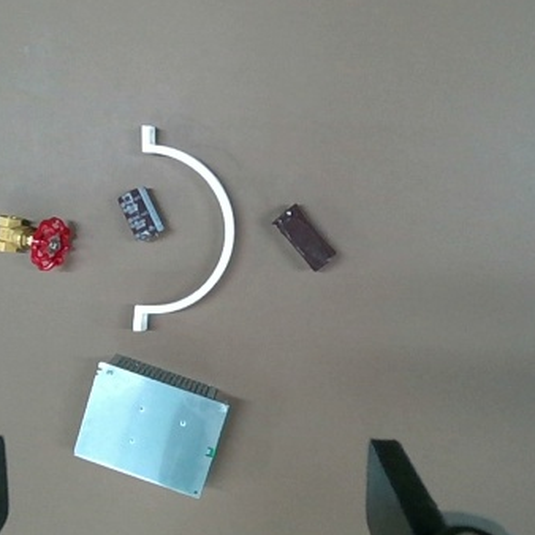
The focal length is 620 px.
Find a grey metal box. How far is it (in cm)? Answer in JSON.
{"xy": [149, 426], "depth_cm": 58.1}
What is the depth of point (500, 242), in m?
0.576
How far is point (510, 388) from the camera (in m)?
0.584
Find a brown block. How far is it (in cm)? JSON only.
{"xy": [303, 239], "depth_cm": 57.0}
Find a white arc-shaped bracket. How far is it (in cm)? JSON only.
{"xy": [228, 228], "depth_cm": 57.9}
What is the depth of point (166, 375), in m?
0.602
